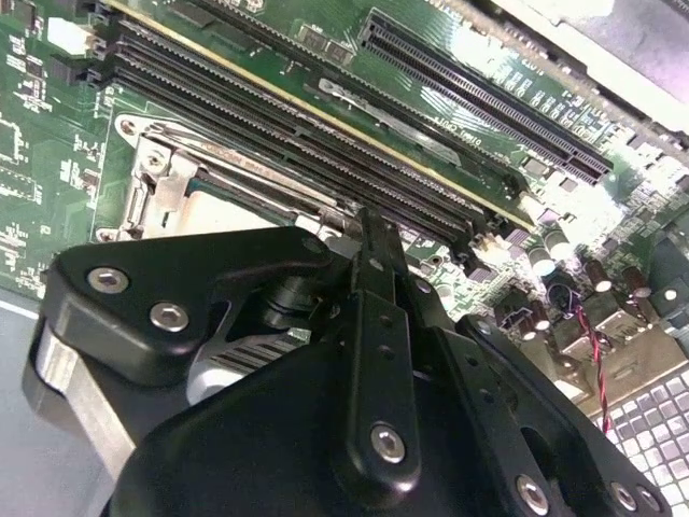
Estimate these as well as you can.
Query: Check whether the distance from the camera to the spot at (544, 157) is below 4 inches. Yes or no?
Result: no
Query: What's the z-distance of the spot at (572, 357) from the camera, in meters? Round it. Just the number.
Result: 0.19
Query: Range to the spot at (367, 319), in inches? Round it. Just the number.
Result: 3
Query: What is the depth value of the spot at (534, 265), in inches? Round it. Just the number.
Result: 7
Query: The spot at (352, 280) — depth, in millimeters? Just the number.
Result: 110
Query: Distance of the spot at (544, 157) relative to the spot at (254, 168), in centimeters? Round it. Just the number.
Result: 10
